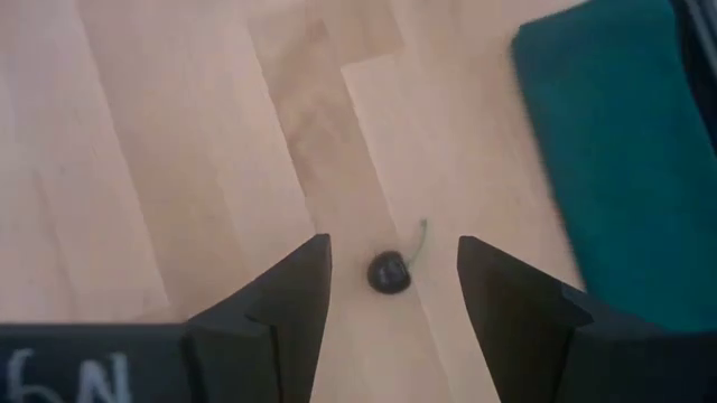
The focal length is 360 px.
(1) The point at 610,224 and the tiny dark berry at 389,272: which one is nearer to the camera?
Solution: tiny dark berry at 389,272
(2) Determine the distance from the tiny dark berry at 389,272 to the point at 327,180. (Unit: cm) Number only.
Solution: 6.7
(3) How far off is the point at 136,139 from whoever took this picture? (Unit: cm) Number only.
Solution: 21.2
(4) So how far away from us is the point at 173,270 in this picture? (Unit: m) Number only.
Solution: 0.207
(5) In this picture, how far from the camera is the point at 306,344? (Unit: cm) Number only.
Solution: 8.5
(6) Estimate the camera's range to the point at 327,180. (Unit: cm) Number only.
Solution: 22.5
